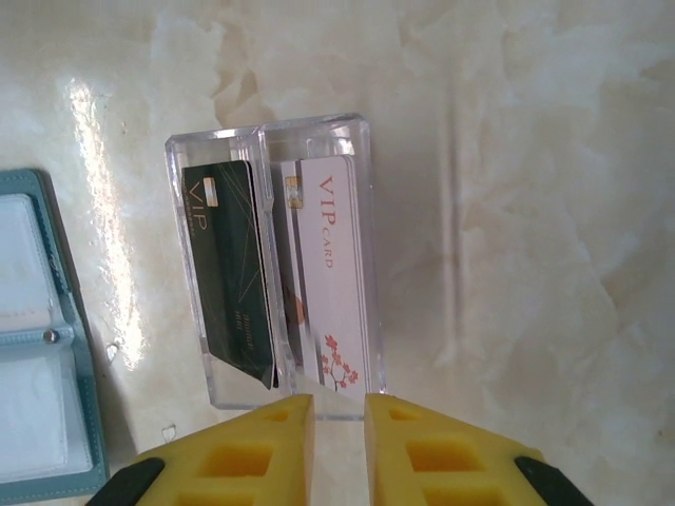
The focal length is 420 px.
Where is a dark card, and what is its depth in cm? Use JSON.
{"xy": [227, 274], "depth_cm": 16.5}
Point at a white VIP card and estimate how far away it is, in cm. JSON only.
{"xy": [335, 269], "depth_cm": 14.2}
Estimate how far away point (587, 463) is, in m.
0.224
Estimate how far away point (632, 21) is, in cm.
17.7
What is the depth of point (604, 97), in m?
0.183
